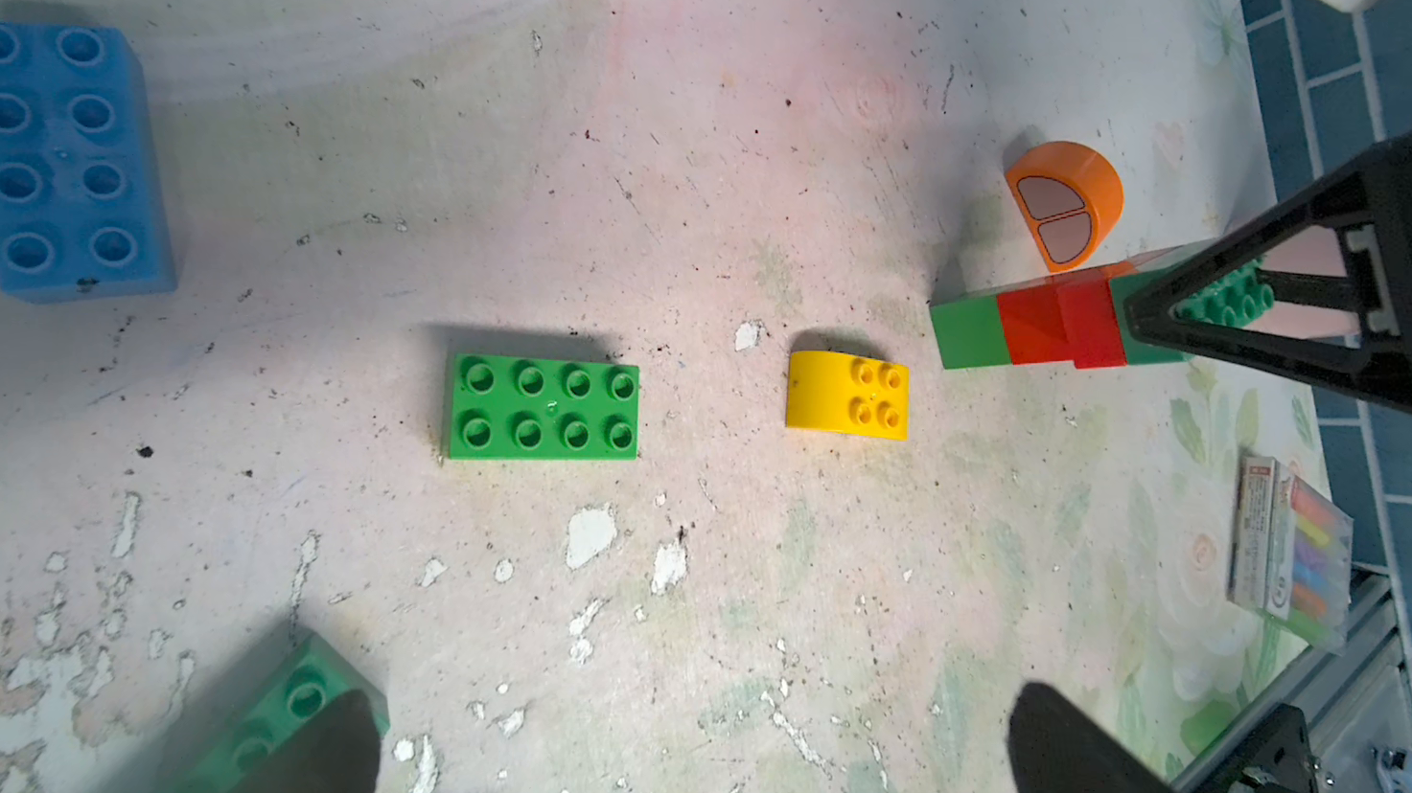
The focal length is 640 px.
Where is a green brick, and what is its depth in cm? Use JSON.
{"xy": [531, 407], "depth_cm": 21.2}
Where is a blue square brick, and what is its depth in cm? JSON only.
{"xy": [52, 80], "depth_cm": 16.3}
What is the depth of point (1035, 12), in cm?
39.6
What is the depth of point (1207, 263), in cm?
22.4
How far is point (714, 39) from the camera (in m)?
0.282
